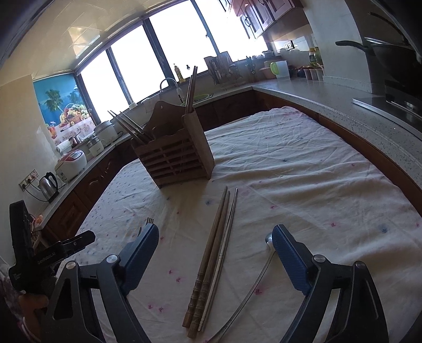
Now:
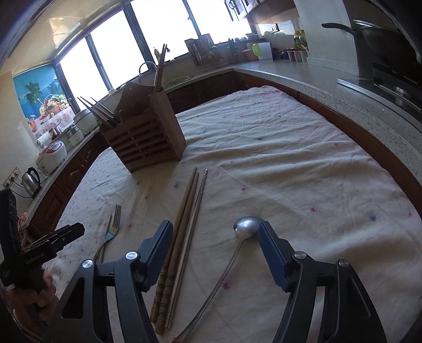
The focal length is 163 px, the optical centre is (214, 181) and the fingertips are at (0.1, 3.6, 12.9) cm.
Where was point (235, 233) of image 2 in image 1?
[267, 246]
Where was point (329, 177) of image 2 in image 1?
[346, 195]
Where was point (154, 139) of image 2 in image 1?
[185, 158]
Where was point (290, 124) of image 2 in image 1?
[311, 146]
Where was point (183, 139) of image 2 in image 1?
[212, 159]
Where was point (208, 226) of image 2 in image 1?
[241, 240]
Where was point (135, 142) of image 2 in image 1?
[166, 159]
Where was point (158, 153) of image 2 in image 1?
[189, 171]
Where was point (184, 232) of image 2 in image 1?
[218, 246]
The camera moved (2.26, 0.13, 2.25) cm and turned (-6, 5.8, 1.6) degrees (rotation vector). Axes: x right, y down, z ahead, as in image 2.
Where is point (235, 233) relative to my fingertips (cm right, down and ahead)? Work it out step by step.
Match in image 1: (267, 246)
Lens distortion: too large to triangulate
Depth by eye: about 16.4 cm
Right of the camera: about 2.3 cm
Down from the camera: about 5.5 cm
Offset = (right, down, depth) - fingertips = (2.3, 5.5, 16.4) - (0.1, 3.6, 12.9) = (2.2, 1.9, 3.5) cm
Between the fingers? no
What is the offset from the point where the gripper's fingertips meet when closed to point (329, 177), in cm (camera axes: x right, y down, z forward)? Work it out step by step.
Match in image 1: (346, 195)
Lens distortion: too large to triangulate
Depth by eye: about 16.9 cm
Right of the camera: about 14.6 cm
Down from the camera: about -0.5 cm
Offset = (right, down, depth) - fingertips = (14.6, -0.5, 16.9) - (0.1, 3.6, 12.9) = (14.5, -4.1, 4.0) cm
Between the fingers? no
